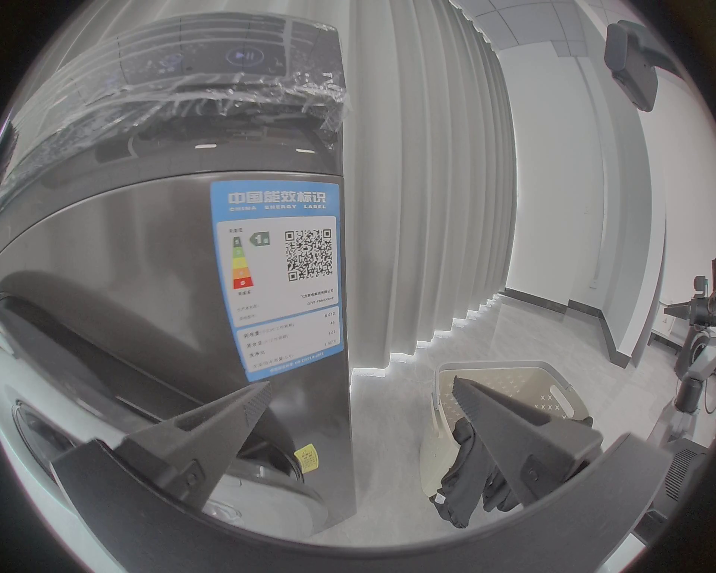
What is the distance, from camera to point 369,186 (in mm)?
652

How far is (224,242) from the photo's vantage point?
0.078 meters

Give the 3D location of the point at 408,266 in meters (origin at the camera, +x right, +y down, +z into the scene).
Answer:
(0.226, -0.086, 0.850)

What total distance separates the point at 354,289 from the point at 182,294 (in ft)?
2.179

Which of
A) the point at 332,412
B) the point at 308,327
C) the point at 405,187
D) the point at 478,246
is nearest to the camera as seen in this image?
the point at 308,327

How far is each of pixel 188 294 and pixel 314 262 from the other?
0.067 metres

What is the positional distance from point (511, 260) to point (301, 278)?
2.374 m

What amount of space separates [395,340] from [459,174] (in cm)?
96.1

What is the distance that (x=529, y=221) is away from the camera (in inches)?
58.78

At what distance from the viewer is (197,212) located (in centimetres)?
6.8

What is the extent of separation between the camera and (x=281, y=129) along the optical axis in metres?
0.076

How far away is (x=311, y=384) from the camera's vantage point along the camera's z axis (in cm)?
12.7

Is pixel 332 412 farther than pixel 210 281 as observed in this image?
Yes

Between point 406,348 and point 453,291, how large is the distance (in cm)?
46.6

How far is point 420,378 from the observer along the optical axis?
85.5 centimetres

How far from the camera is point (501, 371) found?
0.441m

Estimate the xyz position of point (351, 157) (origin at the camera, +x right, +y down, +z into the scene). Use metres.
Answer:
(-0.019, -0.433, 0.580)

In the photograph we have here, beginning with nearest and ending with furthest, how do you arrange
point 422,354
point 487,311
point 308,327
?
point 308,327 → point 422,354 → point 487,311

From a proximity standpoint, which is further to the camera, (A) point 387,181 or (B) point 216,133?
(A) point 387,181

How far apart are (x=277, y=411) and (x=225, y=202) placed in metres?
0.134

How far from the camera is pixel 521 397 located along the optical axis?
17.35 inches

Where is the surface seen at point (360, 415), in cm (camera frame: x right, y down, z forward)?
(1.0, 50.5, 67.2)

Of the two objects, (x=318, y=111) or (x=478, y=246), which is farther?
(x=478, y=246)
